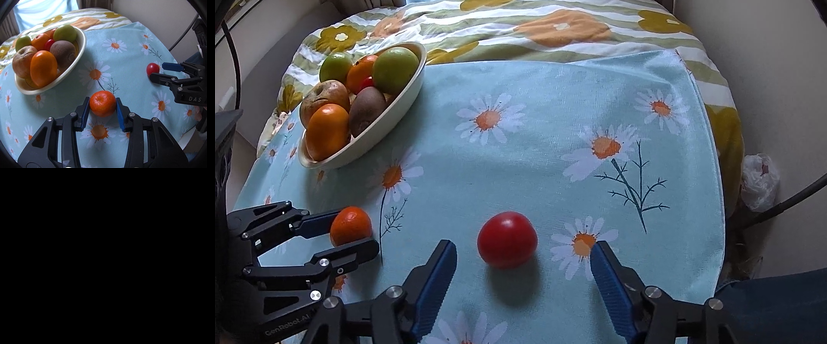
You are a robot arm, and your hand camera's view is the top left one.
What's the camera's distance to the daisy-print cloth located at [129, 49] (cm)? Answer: 18.9 cm.
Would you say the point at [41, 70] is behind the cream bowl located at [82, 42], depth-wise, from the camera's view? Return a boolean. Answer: False
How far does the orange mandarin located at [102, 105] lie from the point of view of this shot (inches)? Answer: 3.8 in.
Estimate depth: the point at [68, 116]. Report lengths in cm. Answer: 7.0 cm.
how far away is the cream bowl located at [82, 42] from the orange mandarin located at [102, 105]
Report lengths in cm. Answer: 12.2 cm.
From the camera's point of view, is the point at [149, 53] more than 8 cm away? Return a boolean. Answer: True
